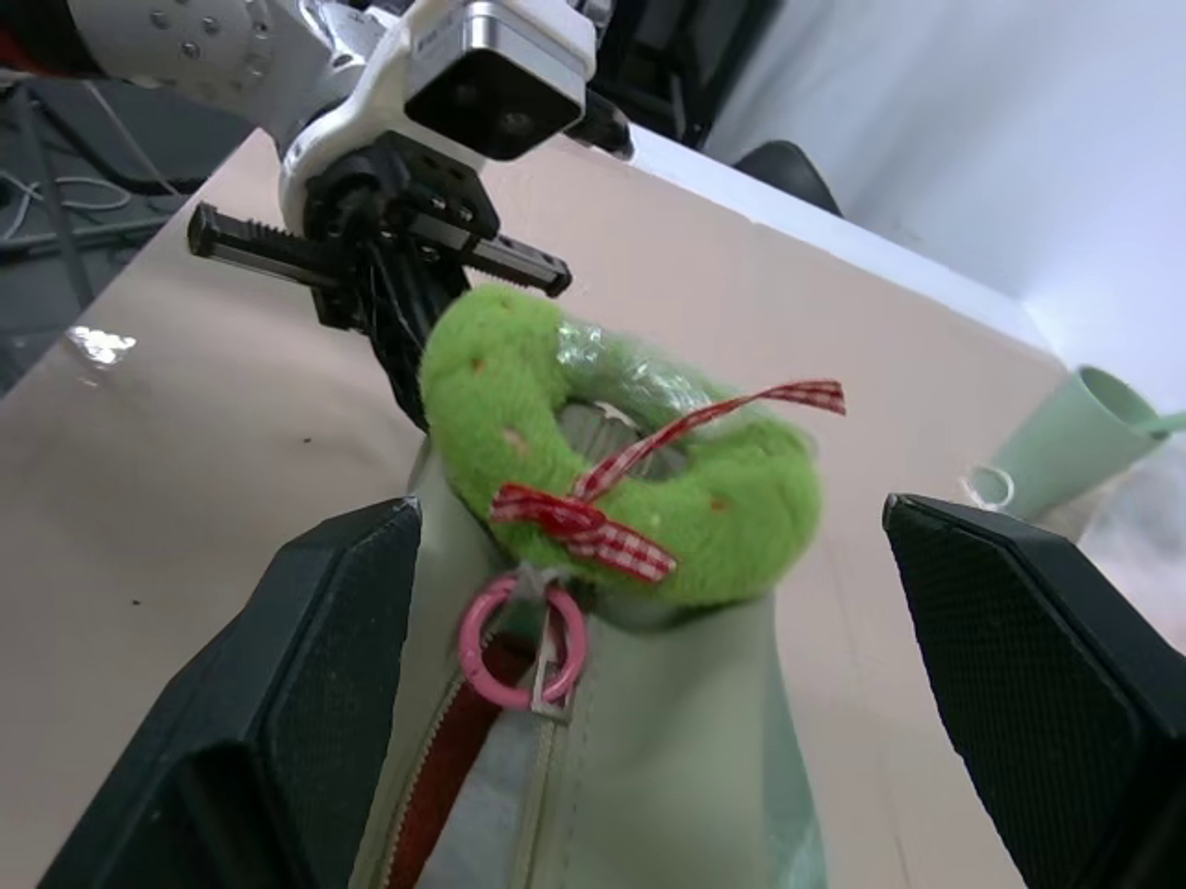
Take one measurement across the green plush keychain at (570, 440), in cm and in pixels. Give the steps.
Real span ≈ 8.7 cm
Opposite edges: (423, 397), (818, 513)
Span in the image = √((818 − 423)² + (513 − 397)²) = 412 px
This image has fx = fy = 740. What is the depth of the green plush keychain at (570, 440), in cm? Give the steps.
Depth = focal length × real span ÷ span in the image = 740 × 8.7 ÷ 412 = 15.6 cm
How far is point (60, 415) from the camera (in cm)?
27.8
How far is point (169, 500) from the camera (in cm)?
27.2
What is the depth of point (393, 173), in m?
0.210
